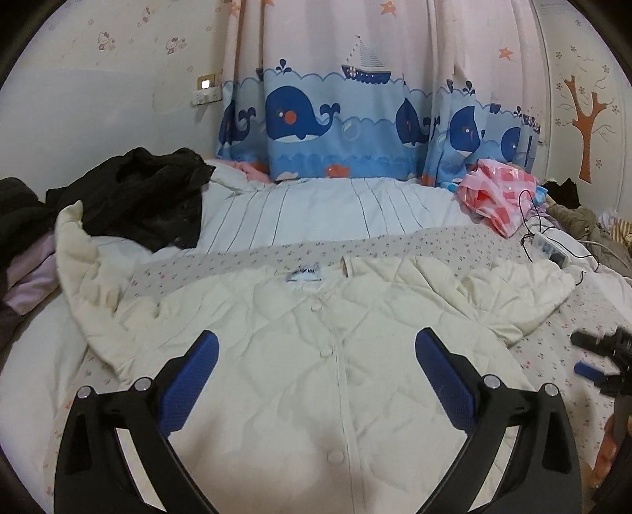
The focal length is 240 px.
* **the cream quilted jacket located at 340,340 depth (from camera):** 29 cm
* **pixel 484,201 depth (from camera):** 64 cm
* **pixel 302,93 depth (from camera):** 74 cm
* **the pink checked cloth located at 498,189 depth (from camera):** 64 cm
* **pixel 219,235 depth (from camera):** 59 cm
* **the striped white quilt located at 336,209 depth (from camera):** 68 cm
* **the whale curtain located at 356,118 camera depth:** 80 cm
